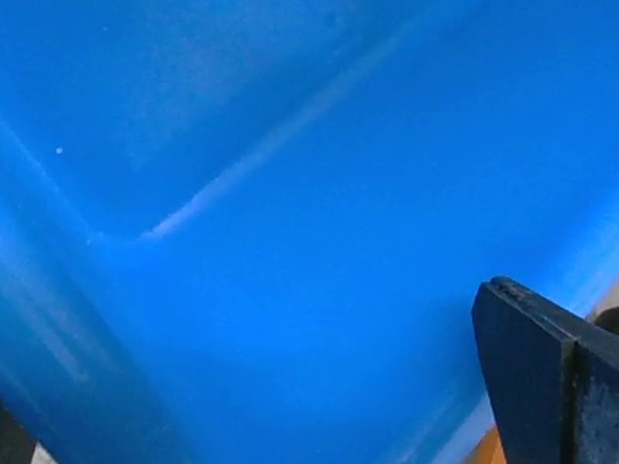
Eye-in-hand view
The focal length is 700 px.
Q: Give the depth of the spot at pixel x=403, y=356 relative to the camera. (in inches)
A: 6.1 in
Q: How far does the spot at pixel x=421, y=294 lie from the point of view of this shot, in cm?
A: 16.6 cm
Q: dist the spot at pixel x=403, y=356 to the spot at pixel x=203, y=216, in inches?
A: 3.7 in
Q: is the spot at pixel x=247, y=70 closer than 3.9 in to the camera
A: nope
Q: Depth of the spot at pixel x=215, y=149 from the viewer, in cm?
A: 22.8 cm
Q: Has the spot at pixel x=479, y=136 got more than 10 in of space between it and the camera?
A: nope
